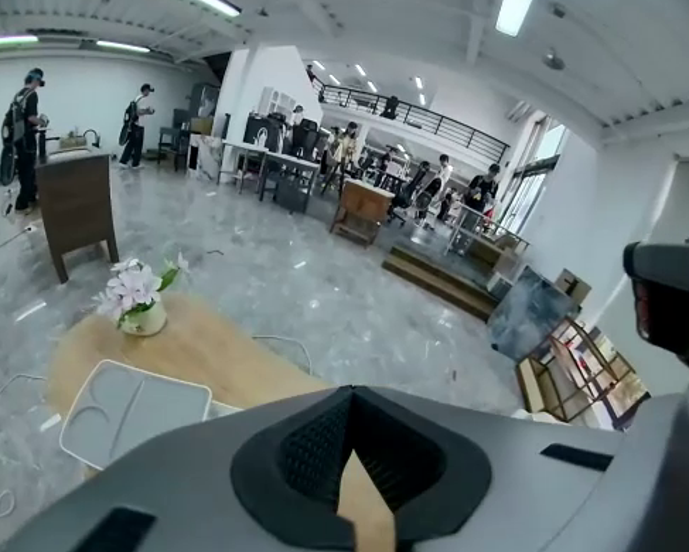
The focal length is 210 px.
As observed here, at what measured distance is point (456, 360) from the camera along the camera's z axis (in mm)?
1524

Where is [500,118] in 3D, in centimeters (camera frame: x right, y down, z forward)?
(468.2, -485.9, 480.5)

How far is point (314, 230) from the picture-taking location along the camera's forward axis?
2925 mm

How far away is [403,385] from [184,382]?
1.16 meters

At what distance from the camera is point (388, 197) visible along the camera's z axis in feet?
8.59

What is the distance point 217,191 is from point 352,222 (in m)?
2.25

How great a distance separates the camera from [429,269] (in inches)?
104.99

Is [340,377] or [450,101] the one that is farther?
[450,101]

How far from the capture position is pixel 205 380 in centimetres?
42.7

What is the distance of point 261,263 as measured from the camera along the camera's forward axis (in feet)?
5.84

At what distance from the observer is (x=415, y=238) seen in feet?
11.46

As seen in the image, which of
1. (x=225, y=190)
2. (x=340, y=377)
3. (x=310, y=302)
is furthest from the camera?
(x=225, y=190)

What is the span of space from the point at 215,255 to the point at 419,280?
214.6 cm

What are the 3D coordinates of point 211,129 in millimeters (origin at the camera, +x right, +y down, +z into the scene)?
(-2848, -3173, 3688)

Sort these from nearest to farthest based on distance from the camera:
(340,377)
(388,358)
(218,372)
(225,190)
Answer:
(218,372) → (340,377) → (388,358) → (225,190)

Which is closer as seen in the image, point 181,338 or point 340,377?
point 181,338

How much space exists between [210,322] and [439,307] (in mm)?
2159

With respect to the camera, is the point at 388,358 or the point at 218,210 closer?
the point at 388,358

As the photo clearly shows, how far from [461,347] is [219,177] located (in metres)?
4.65

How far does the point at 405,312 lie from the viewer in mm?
1887

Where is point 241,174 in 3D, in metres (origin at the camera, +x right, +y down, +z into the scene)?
(-1.757, -1.738, 3.285)

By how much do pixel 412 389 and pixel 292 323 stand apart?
2.798 feet

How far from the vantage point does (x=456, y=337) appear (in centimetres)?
179.7
